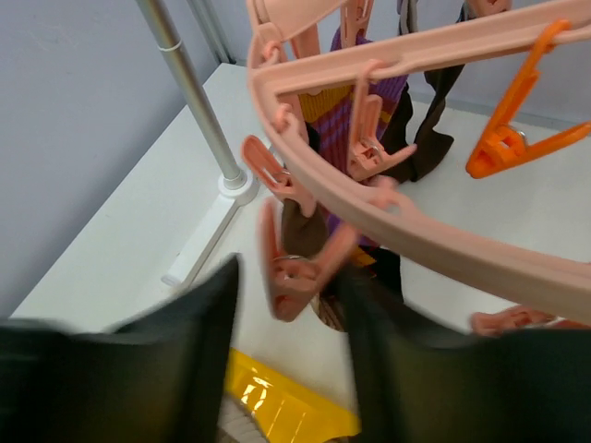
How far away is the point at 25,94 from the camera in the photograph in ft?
1.601

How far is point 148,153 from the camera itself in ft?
2.112

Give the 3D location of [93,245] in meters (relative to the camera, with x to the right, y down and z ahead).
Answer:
(-0.321, 0.038, 0.568)

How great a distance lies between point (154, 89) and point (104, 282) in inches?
13.94

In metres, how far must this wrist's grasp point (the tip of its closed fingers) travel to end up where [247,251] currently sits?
0.358

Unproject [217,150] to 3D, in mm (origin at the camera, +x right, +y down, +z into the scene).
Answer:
(-101, -89, 460)

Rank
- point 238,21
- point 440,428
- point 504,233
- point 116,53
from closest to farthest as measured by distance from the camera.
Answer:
point 440,428 < point 504,233 < point 116,53 < point 238,21

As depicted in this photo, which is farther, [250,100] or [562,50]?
[250,100]

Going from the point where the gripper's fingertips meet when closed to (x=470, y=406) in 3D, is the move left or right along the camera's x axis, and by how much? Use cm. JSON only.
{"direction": "right", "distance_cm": 2.9}

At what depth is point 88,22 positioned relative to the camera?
1.707ft

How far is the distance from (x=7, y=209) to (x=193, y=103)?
1.160ft

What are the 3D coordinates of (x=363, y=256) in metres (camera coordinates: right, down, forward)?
(0.083, 0.044, 0.450)

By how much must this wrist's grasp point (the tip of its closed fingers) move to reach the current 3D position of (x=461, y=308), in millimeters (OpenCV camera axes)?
(188, 81, 255)

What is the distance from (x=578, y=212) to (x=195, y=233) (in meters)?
0.486

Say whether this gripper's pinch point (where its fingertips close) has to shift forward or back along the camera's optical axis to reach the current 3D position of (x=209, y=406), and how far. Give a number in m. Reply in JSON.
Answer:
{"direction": "back", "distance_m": 0.041}

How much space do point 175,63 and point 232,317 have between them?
0.296 m

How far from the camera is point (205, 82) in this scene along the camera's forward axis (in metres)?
0.742

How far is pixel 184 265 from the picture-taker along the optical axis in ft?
1.595

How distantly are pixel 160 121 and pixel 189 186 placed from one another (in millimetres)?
193

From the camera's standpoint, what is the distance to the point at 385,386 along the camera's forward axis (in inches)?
3.54

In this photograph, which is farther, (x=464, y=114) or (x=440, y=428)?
(x=464, y=114)

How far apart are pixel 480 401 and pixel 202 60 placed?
779 mm

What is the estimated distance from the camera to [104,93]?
22.84 inches

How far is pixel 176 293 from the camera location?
0.491 m

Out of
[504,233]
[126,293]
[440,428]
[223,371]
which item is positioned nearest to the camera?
[440,428]

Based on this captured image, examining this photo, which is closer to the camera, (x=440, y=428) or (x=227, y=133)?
(x=440, y=428)

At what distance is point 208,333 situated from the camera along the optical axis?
106 mm
